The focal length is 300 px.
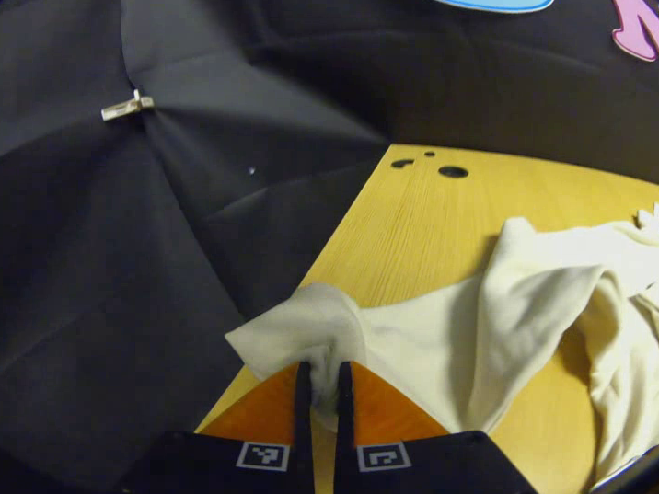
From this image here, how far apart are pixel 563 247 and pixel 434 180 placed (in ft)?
0.809

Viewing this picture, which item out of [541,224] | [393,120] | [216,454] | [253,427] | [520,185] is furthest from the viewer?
[393,120]

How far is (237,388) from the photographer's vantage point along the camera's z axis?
0.627ft

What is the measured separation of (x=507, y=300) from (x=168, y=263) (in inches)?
20.86

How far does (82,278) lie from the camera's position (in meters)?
0.364

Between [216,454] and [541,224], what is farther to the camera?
[541,224]

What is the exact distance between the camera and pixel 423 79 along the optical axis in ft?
1.375

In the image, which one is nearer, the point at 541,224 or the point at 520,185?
the point at 541,224

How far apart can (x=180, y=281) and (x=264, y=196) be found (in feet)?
0.827

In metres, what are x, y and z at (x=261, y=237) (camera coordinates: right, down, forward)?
(-0.139, -0.021, 0.593)

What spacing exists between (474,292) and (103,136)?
574 mm

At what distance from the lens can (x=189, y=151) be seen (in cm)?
46.6

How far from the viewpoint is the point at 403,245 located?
1.082 feet

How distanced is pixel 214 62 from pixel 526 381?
25.54 inches

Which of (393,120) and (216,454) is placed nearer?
(216,454)

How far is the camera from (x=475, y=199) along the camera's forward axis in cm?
38.6

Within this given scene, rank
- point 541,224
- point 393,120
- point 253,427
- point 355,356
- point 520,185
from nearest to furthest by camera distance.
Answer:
1. point 253,427
2. point 355,356
3. point 541,224
4. point 520,185
5. point 393,120

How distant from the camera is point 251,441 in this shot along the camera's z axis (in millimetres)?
71

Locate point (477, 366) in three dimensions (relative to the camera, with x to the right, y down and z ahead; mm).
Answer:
(102, 94, 171)

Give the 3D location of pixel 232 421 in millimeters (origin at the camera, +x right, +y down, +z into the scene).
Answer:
(-33, 69, 82)

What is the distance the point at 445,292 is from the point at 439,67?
1.386 ft

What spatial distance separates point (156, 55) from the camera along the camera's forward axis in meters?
0.356

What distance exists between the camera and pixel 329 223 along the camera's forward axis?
62.3 cm
